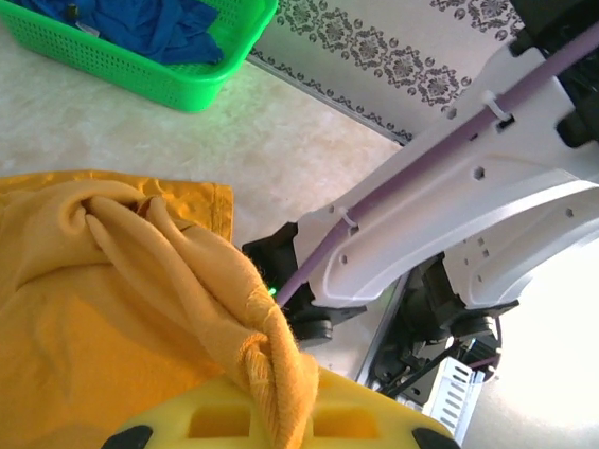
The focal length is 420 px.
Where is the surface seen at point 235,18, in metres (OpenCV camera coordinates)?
(-0.103, -0.334, 0.673)

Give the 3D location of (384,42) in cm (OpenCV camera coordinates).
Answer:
(12.5, -27.0, 62.7)

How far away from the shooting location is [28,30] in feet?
1.717

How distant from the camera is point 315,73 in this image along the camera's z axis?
2.359ft

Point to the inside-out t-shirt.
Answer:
[41,323]

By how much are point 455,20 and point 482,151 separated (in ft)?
1.517

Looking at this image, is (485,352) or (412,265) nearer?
(412,265)

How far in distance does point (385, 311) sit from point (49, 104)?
51.9 centimetres

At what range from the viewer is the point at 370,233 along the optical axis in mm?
235

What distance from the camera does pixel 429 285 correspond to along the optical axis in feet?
1.385

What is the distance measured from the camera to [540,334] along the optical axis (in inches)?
21.86

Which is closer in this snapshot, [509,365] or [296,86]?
[509,365]

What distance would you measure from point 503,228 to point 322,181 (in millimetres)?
285

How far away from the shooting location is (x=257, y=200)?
55.0cm

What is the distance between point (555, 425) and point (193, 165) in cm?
54.6

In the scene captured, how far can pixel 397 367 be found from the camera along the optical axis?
18.76 inches

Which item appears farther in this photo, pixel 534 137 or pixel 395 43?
pixel 395 43

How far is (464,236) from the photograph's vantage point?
0.742ft
